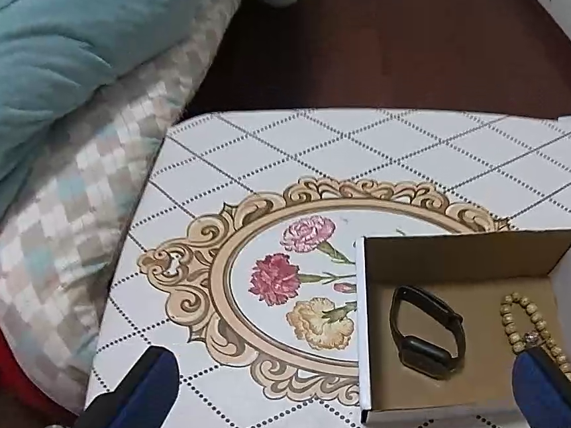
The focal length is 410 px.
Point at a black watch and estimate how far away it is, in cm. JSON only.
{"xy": [422, 355], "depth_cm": 27.2}
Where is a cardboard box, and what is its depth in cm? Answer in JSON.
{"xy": [469, 272], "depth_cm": 31.9}
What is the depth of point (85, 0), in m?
0.355
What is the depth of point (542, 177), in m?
0.397
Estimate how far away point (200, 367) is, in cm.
29.8
